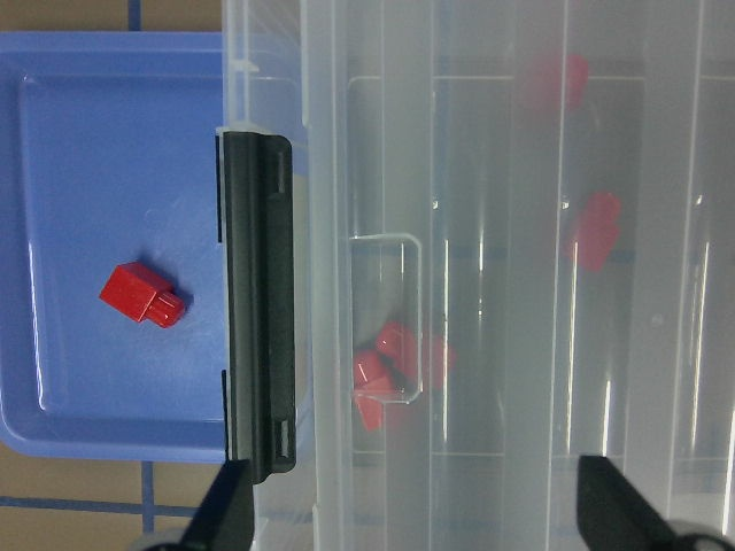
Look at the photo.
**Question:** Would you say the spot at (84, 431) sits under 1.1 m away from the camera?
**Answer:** yep

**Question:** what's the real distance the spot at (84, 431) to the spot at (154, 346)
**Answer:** 0.092 m

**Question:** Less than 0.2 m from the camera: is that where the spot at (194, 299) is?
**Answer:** nope

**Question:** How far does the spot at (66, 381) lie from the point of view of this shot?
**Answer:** 0.447 m

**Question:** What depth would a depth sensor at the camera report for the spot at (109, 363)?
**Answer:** 0.444 m

